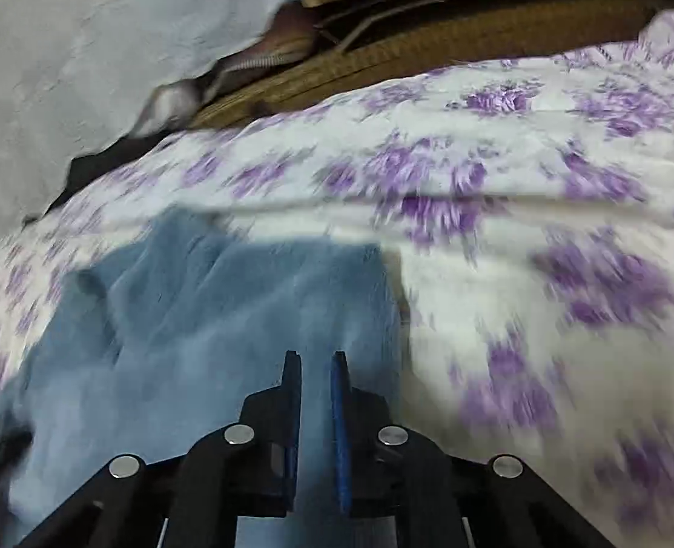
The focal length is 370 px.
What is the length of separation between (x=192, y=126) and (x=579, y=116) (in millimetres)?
447

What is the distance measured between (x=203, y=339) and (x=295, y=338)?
2.01 inches

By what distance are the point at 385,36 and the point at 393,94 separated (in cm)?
16.9

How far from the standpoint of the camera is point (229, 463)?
0.214 feet

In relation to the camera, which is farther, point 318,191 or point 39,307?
point 39,307

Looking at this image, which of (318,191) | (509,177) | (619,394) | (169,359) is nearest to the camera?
(619,394)

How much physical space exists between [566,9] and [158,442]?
0.542 m

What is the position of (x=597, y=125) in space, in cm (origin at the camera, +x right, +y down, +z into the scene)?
(14.3, -7.9, 15.5)

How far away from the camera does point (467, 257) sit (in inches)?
6.70

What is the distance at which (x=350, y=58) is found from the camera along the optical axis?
36.3 cm

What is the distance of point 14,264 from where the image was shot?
41.4cm

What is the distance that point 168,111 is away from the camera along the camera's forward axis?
431 mm

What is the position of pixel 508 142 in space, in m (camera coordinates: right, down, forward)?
(0.090, -0.067, 0.170)

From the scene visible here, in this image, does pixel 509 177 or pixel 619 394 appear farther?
pixel 509 177

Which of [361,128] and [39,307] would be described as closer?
[361,128]

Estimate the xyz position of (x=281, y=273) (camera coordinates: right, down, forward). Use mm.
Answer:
(-28, 0, 187)

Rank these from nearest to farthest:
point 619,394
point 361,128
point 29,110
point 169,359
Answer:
point 619,394 < point 169,359 < point 361,128 < point 29,110

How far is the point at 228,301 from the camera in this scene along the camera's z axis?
0.636 feet

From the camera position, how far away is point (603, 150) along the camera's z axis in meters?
0.143

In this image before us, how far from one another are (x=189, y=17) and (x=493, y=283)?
0.412 meters

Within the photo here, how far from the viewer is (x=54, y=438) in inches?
6.30

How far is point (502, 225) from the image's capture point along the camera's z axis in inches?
6.19

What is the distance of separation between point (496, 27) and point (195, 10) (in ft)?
1.107
